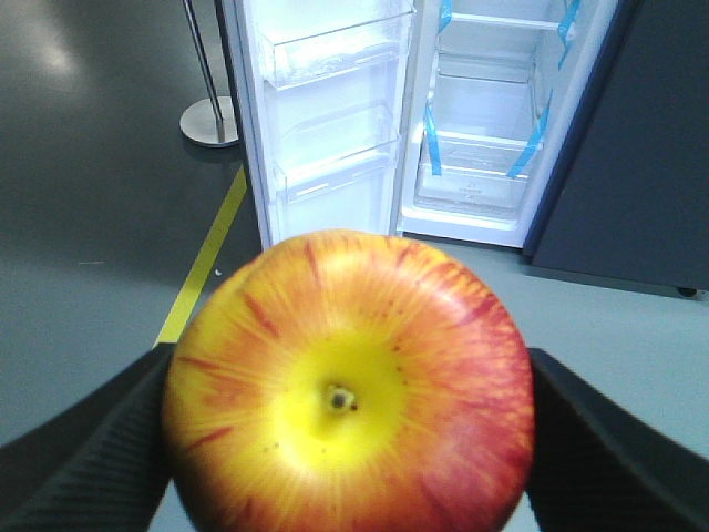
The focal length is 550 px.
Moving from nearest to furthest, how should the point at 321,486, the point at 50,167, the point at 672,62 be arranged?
the point at 321,486
the point at 672,62
the point at 50,167

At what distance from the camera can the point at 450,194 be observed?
1539 millimetres

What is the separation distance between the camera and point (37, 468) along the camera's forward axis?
73 mm

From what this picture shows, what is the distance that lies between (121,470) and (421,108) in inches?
51.58

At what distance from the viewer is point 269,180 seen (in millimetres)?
1129

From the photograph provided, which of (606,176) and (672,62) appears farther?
(606,176)

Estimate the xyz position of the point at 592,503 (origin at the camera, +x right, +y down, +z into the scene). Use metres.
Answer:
(0.036, 0.039, 0.084)

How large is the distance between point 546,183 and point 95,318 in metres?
1.21

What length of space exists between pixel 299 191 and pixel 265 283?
1.09 meters

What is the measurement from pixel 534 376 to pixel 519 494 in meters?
0.02

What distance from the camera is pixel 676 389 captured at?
4.316 ft

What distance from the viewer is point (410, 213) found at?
156.3 cm

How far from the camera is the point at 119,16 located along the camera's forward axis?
8.283ft

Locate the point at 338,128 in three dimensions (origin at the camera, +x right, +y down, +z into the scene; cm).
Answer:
(-2.9, -25.4, 114.9)

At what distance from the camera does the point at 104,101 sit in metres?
2.08

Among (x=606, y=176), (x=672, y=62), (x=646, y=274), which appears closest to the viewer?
(x=672, y=62)

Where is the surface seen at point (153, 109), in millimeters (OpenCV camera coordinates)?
(-741, -521, 2049)

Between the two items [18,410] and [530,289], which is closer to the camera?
[18,410]

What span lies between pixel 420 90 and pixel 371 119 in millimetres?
162

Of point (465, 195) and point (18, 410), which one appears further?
point (465, 195)

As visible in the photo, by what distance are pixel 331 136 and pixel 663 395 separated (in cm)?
98.5

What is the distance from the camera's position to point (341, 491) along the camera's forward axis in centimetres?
8.7

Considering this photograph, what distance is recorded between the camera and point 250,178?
115.1cm
